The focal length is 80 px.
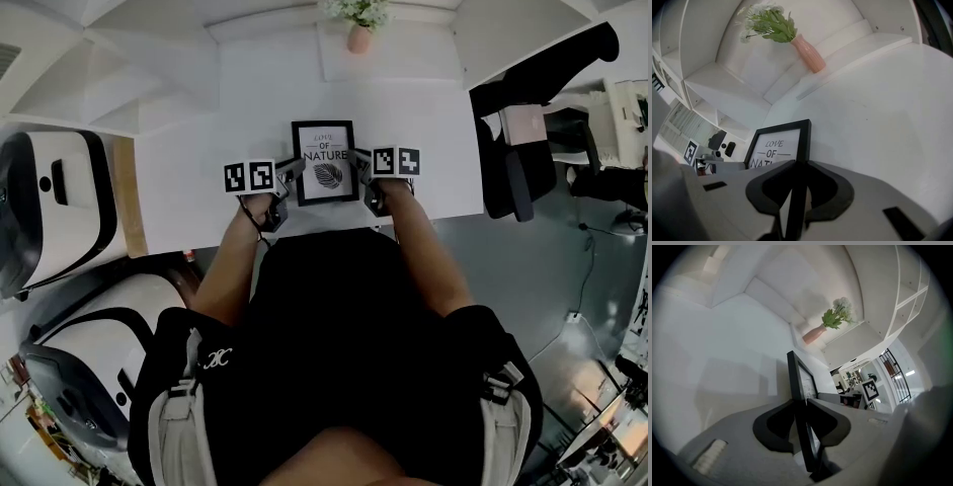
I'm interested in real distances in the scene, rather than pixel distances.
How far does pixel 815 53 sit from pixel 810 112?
7.82 inches

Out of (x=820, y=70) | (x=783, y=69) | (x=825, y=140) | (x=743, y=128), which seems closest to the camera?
(x=825, y=140)

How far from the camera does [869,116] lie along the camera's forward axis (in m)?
0.084

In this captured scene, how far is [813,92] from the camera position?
213mm

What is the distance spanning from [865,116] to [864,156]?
51mm

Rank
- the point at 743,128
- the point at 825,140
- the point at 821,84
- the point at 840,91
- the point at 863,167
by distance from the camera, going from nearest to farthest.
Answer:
the point at 863,167, the point at 825,140, the point at 840,91, the point at 821,84, the point at 743,128

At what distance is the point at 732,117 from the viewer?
30.9 centimetres

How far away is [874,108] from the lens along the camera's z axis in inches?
3.28

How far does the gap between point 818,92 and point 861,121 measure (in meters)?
0.134

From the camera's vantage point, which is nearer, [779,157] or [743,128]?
[779,157]

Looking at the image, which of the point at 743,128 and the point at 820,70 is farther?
the point at 743,128

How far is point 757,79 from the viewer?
41.2 centimetres

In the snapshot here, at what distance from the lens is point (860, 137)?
80 mm

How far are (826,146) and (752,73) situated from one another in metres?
0.525

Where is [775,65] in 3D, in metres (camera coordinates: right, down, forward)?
(-0.137, -0.284, 0.351)

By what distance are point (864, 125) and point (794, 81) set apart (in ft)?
1.276

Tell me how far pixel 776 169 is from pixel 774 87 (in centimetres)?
45.4

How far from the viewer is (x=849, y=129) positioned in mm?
95

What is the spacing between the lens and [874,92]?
0.092 meters

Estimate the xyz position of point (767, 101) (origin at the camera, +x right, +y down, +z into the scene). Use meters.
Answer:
(-0.239, -0.126, 0.509)

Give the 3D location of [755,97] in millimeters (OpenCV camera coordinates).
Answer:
(-291, -147, 452)

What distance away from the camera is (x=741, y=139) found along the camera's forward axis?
512mm

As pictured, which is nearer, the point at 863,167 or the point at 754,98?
the point at 863,167
